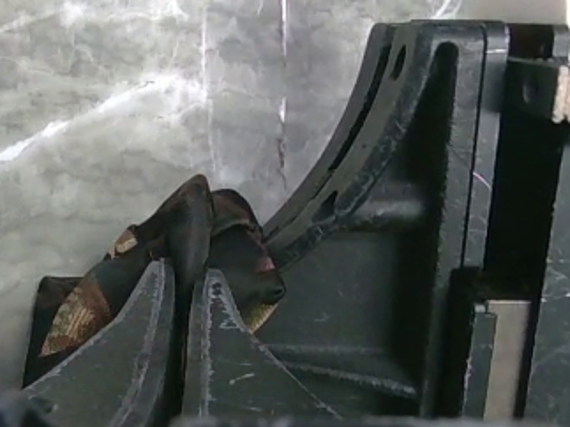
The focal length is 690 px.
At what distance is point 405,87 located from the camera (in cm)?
13.4

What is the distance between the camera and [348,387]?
158 millimetres

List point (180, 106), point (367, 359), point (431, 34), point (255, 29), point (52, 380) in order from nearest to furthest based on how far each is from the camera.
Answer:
point (52, 380) → point (431, 34) → point (367, 359) → point (180, 106) → point (255, 29)

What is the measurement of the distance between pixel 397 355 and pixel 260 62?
0.118 m

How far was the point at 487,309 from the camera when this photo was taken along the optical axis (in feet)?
0.442

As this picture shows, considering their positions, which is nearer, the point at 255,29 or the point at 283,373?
the point at 283,373

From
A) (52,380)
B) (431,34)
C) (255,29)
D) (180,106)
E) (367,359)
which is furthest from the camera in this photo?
(255,29)

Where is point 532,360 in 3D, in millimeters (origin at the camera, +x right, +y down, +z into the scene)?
(46, 28, 136)

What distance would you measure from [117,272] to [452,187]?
0.076 meters

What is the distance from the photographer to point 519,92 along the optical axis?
0.423 ft

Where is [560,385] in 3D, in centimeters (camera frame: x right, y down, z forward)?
(5.2, 3.3, 13.8)

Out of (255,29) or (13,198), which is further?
(255,29)

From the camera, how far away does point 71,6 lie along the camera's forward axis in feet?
0.605

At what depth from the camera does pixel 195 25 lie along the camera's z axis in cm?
21.5

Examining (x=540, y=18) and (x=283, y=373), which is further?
(x=540, y=18)

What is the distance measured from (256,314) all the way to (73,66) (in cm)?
8.8

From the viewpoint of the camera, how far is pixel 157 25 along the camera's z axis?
0.205 metres

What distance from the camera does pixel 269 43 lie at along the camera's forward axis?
0.238 metres

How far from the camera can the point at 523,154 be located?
137 millimetres

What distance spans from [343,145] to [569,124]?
54mm

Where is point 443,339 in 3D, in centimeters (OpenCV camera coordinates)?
(3.2, 2.6, 14.5)

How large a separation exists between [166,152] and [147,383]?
12.7cm

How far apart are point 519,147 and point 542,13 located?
0.029 m
